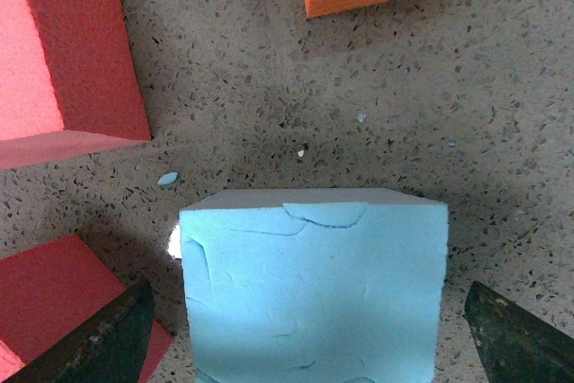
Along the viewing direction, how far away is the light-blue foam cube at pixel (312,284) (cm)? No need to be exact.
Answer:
roughly 9 cm
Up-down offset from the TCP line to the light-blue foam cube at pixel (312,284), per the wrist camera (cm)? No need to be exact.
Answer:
up by 1 cm
